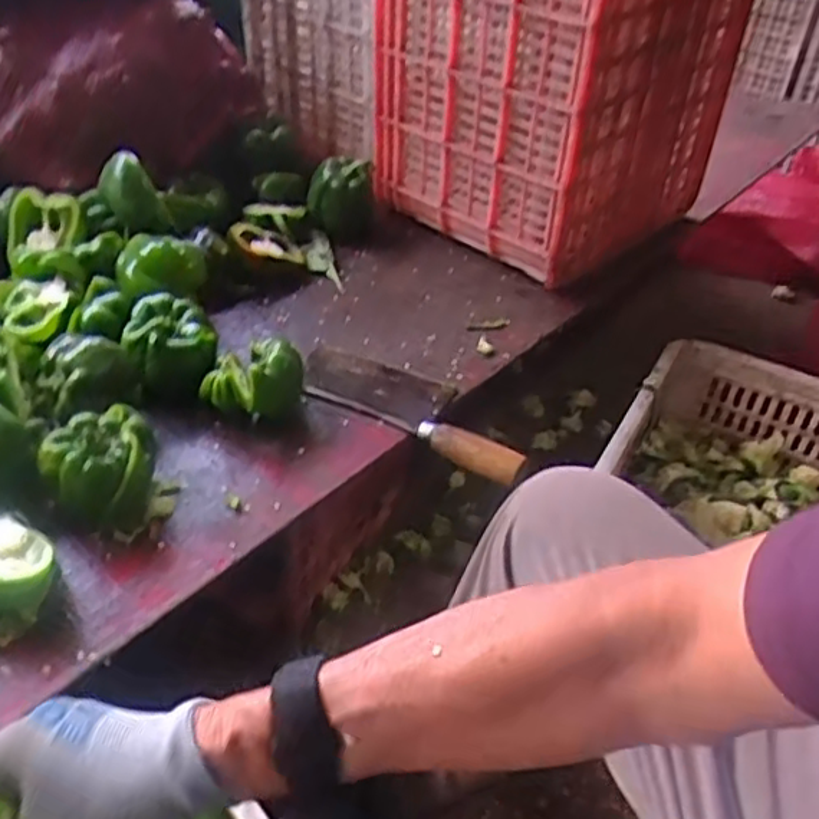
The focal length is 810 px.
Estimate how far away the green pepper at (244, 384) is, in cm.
74.4
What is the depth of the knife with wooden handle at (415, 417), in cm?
77.4
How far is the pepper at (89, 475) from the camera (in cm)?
64.3
